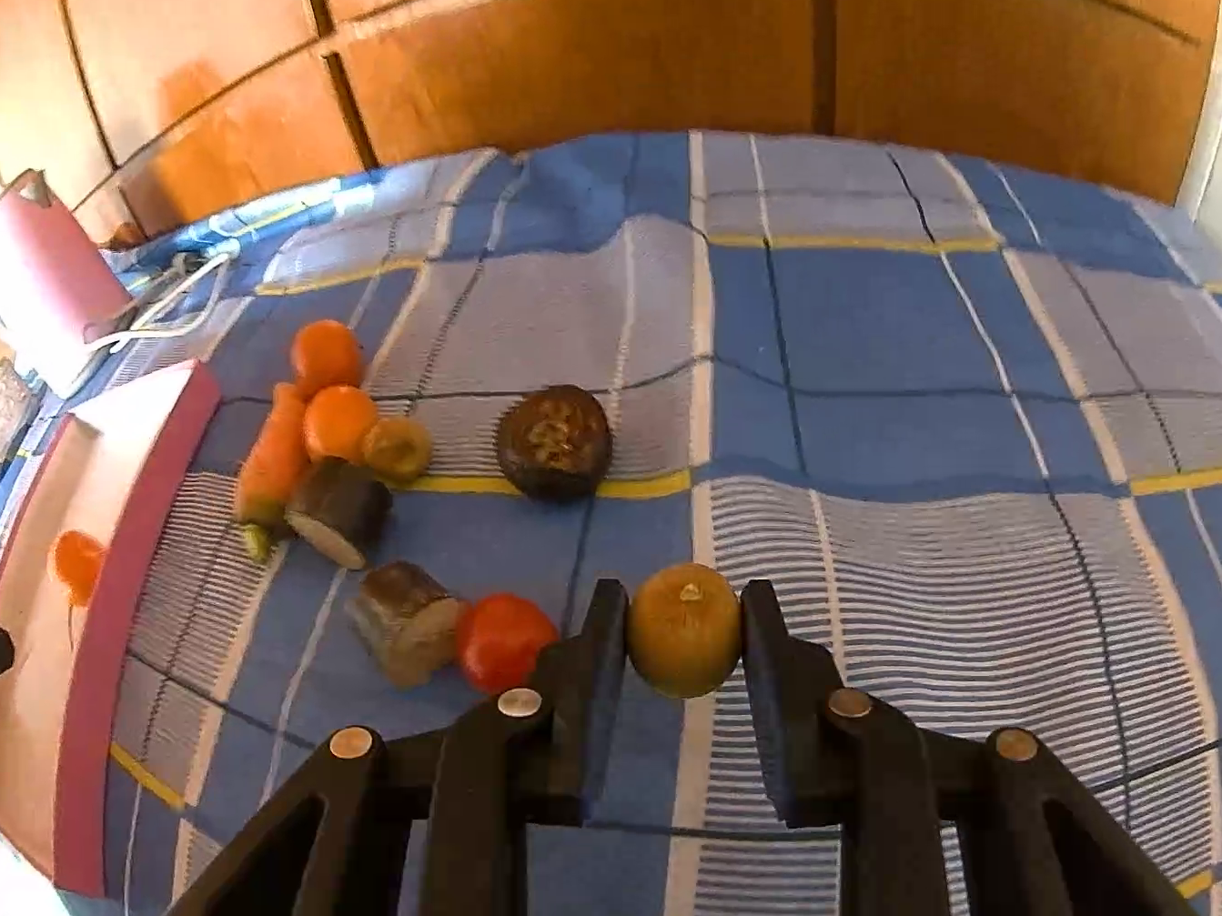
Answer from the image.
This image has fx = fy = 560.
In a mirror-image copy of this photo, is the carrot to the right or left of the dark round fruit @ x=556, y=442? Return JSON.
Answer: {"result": "right"}
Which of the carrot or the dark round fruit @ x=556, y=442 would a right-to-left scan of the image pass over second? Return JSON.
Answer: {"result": "the carrot"}
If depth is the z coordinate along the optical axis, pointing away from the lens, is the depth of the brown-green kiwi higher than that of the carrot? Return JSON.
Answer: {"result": "no"}
